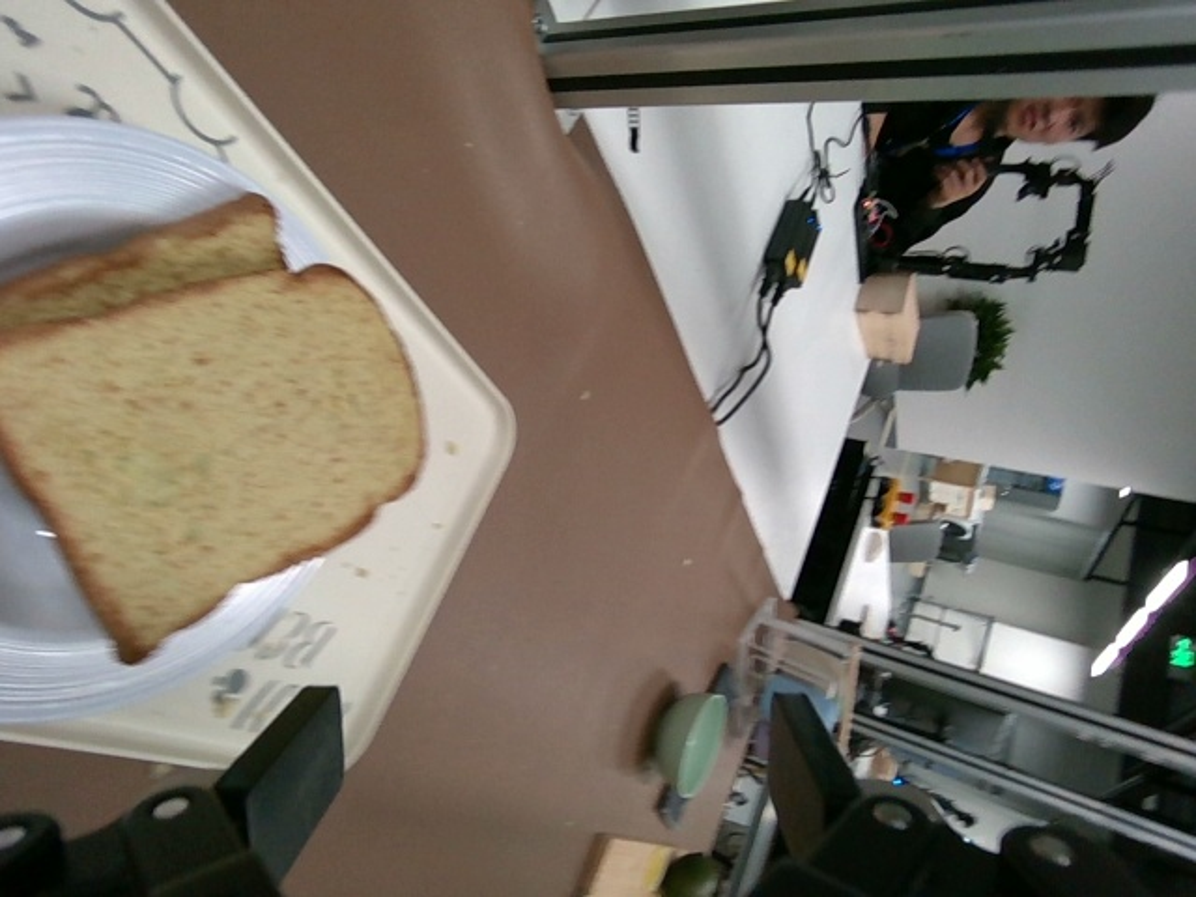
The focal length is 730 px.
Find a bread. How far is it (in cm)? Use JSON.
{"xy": [206, 434], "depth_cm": 25.8}
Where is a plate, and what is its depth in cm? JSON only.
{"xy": [85, 182], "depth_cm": 24.7}
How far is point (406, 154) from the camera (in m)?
0.399
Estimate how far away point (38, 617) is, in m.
0.286
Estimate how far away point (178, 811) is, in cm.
10.2
